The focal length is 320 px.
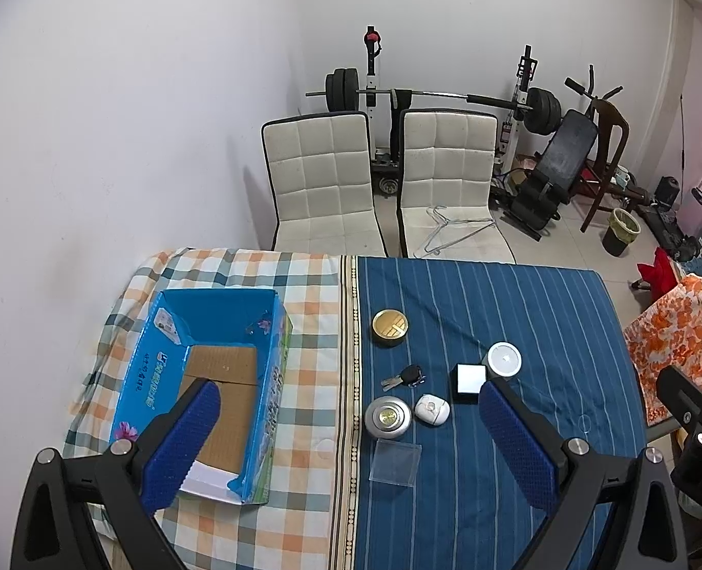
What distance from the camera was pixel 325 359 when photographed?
0.543m

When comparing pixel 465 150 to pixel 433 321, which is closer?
pixel 433 321

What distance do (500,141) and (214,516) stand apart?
245.9 cm

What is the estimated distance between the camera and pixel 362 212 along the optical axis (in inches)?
49.50

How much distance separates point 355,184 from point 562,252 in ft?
4.674

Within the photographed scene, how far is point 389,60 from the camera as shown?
66.48 inches

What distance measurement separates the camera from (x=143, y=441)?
69mm

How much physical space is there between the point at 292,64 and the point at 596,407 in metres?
2.094

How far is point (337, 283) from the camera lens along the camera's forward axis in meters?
0.647

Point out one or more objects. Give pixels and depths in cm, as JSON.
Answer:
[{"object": "open blue carton", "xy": [232, 412], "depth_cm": 47.8}, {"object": "barbell rack", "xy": [424, 92], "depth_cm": 161.0}, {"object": "gold round tin", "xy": [389, 328], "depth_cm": 55.5}, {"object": "small white case", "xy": [431, 410], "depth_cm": 46.2}, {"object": "silver round tin", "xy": [388, 416], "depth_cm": 43.5}, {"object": "dark square charger", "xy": [470, 377], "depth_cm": 48.5}]

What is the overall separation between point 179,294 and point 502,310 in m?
0.627

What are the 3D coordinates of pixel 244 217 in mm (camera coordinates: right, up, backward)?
(-437, 280, -1224)

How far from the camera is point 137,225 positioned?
61.4 centimetres

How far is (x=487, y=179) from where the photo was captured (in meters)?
1.168

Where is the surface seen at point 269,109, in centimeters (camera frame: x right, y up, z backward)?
(-39.7, 86.6, -133.9)

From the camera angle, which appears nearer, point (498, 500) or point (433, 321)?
point (498, 500)

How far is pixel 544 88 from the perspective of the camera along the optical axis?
1.600 meters
